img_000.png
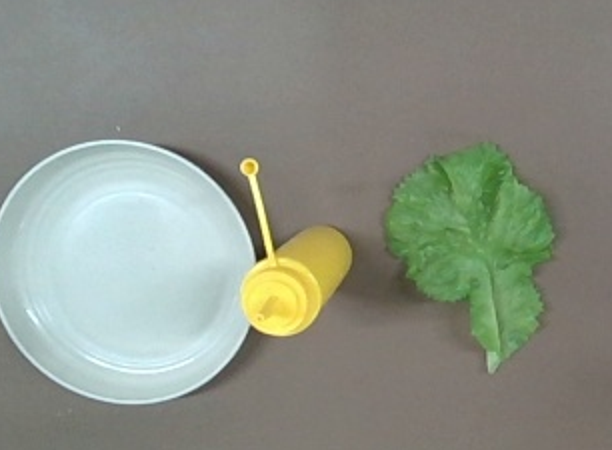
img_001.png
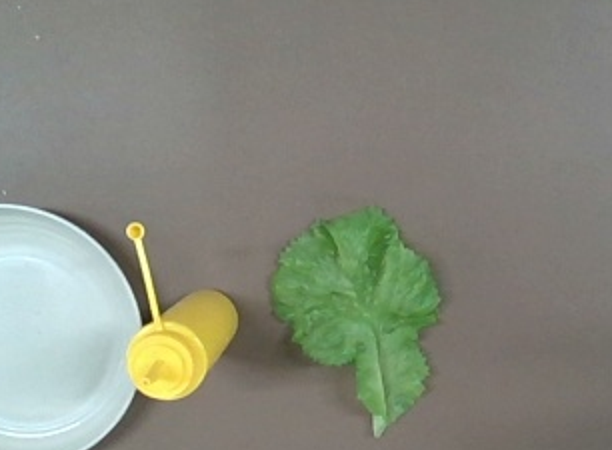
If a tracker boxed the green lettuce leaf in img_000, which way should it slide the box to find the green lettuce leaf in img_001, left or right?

Left

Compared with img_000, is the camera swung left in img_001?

No

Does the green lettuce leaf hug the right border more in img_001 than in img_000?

No

